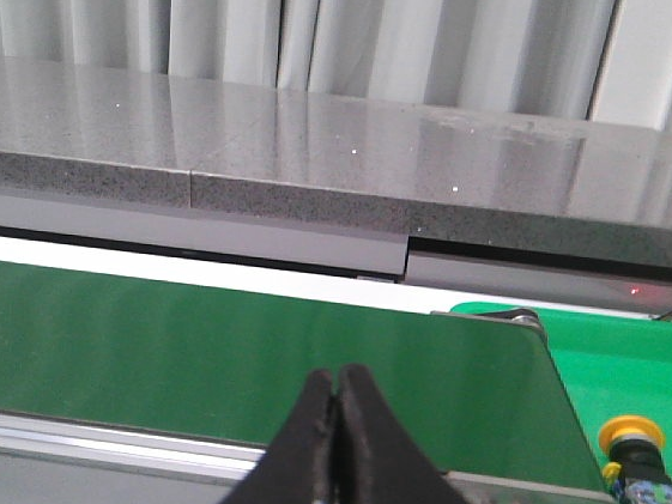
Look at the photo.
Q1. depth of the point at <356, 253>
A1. 60.1 centimeters.

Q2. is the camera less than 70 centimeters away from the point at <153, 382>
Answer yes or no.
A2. Yes.

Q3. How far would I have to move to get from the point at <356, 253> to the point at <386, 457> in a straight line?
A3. 52.3 centimeters.

